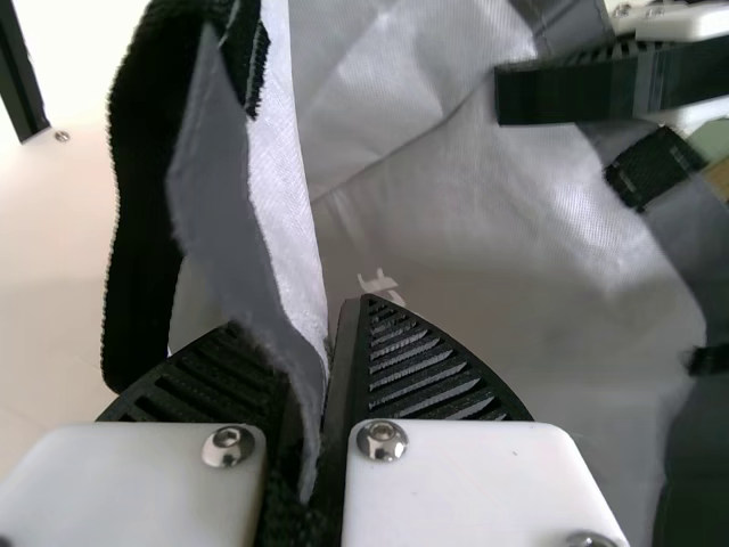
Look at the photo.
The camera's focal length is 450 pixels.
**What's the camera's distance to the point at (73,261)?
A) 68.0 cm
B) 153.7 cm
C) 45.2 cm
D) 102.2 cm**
C)

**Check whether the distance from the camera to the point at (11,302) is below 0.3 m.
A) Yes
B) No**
B)

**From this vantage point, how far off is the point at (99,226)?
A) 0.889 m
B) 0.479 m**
B)

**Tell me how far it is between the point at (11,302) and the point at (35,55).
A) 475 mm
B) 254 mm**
B)

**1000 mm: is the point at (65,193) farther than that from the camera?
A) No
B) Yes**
A)

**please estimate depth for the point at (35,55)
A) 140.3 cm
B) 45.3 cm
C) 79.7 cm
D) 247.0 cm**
B)

